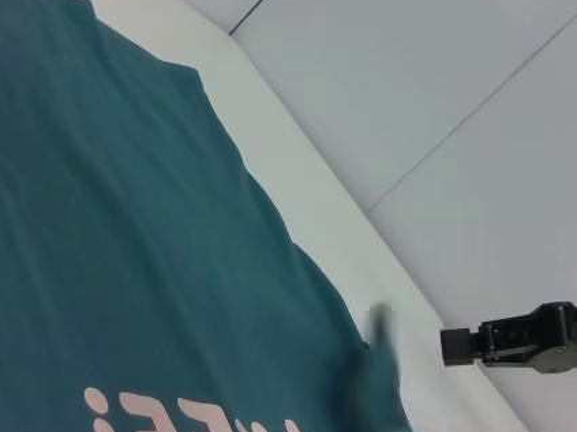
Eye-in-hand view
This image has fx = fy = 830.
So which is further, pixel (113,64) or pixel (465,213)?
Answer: pixel (465,213)
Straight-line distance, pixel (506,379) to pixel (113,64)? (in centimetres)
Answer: 54.2 centimeters
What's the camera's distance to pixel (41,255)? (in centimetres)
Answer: 41.1 centimeters
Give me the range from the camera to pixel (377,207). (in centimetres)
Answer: 106.8 centimeters
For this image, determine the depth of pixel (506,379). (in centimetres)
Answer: 92.5 centimeters
